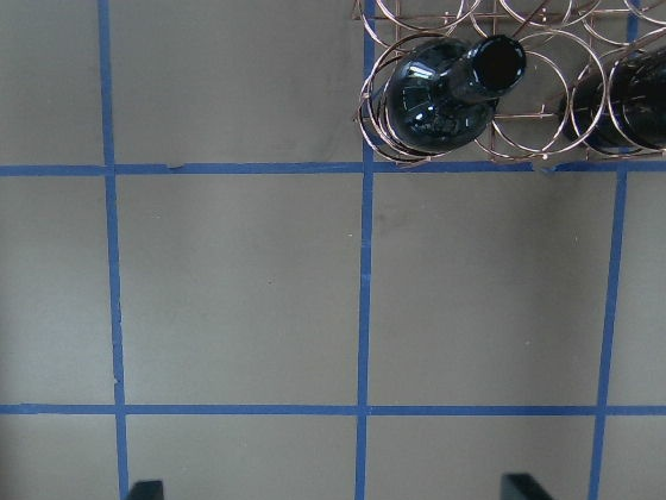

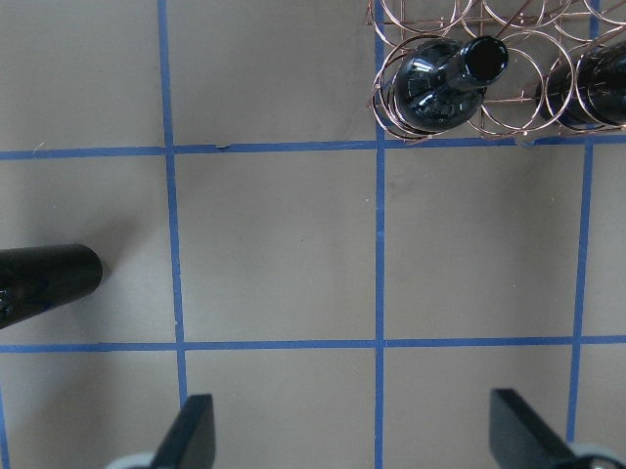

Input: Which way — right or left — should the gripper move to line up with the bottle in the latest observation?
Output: right
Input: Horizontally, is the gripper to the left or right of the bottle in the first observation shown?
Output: left
